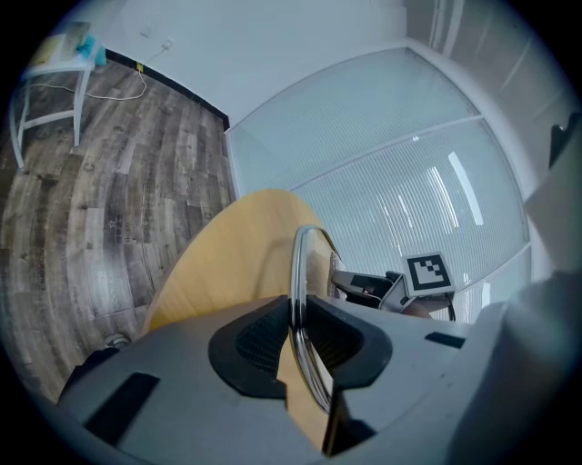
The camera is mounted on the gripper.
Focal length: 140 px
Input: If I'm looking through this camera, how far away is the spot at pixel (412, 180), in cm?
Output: 67.9 cm
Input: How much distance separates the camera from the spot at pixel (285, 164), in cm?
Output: 101.1 cm
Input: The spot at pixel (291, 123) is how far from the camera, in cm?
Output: 99.5 cm
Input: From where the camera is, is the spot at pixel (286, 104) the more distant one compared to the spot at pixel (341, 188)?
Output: Yes
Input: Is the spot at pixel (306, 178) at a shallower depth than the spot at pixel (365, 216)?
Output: No
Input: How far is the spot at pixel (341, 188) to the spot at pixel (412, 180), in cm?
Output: 47.3 cm
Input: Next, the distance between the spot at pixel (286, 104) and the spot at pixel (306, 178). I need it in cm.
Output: 82.6 cm
